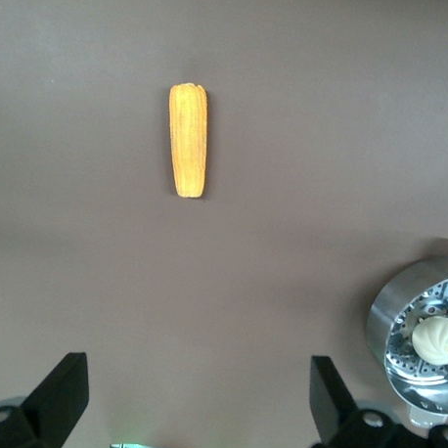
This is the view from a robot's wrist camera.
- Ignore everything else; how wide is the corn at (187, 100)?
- 46 millimeters
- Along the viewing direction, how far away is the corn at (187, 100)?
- 496 millimeters
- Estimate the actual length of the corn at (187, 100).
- 152 millimeters
